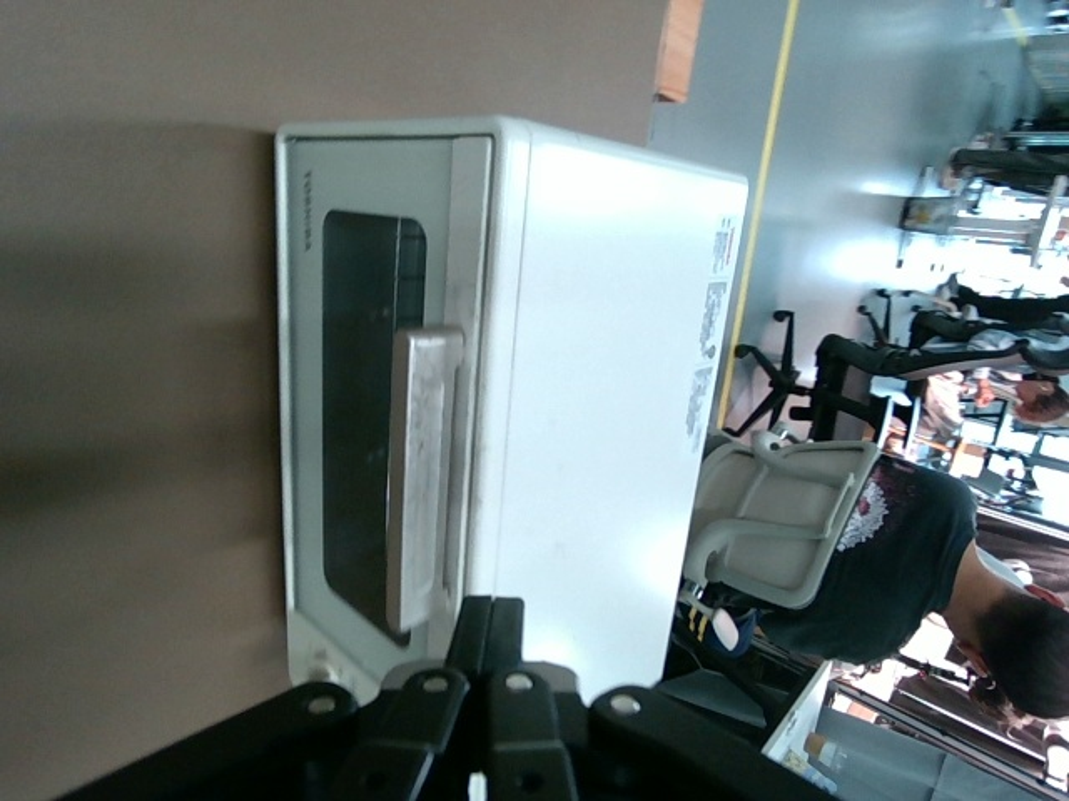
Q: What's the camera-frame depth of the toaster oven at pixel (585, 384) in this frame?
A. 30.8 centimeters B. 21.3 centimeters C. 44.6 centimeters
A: A
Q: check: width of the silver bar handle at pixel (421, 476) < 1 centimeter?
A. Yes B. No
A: B
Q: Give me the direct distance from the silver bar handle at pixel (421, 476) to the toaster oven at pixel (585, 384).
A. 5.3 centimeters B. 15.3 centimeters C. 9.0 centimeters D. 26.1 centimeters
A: C
